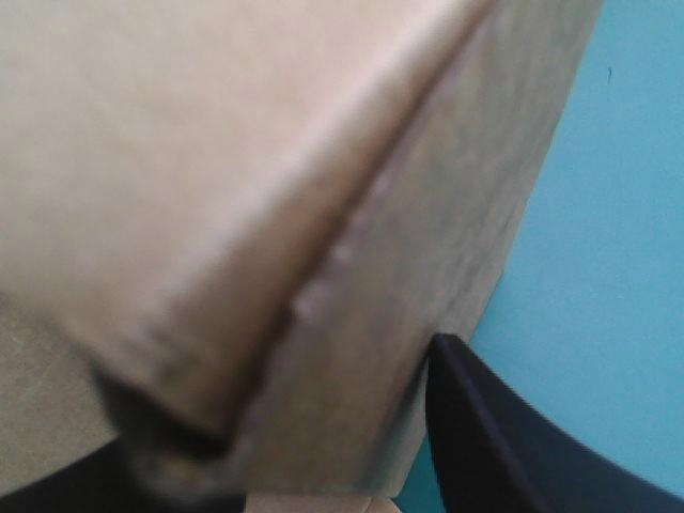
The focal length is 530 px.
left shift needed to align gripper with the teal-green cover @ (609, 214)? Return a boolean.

False

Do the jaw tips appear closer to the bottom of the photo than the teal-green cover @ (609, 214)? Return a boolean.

True

